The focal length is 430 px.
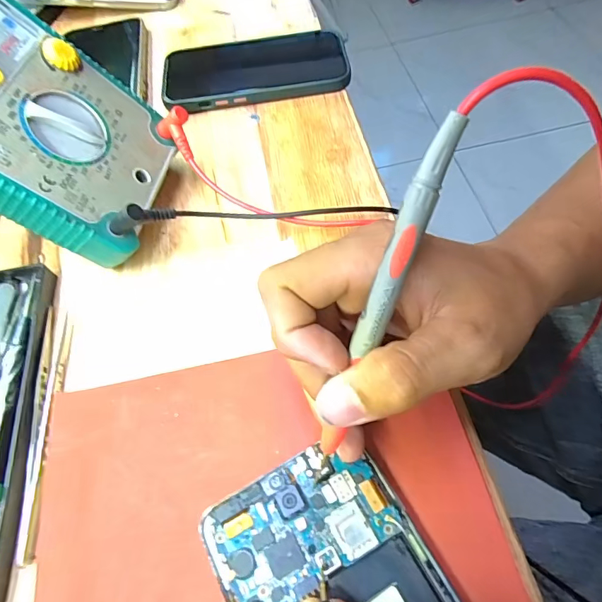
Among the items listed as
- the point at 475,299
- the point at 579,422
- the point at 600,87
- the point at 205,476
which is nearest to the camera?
the point at 475,299

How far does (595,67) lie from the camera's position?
183.8 cm

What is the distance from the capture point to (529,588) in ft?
0.56

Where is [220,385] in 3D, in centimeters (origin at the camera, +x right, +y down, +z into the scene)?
(-4.0, 4.2, 21.8)

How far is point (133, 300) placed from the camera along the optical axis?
26.5 cm

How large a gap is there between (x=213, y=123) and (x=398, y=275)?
258 mm

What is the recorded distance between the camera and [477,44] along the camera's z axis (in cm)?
171.8

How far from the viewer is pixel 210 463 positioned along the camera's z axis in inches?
7.85

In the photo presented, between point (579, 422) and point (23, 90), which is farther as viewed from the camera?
point (579, 422)

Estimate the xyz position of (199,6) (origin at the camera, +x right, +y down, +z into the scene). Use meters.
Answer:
(-0.099, -0.289, 0.425)

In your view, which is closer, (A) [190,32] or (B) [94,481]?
(B) [94,481]

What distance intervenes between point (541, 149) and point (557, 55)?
877mm

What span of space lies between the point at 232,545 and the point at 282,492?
0.03 m

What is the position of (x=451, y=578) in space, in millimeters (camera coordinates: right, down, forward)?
(58, 107, 167)

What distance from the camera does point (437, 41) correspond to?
1.67m

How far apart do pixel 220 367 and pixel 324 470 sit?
0.247 ft

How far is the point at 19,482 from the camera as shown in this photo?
0.667 ft

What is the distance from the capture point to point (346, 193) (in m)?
0.28

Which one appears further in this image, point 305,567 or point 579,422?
point 579,422

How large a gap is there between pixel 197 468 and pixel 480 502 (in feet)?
0.41

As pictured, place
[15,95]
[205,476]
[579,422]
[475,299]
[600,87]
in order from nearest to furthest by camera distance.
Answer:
[475,299]
[205,476]
[15,95]
[579,422]
[600,87]

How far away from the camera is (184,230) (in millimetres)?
281

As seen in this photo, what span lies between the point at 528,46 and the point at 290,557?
2.19 meters
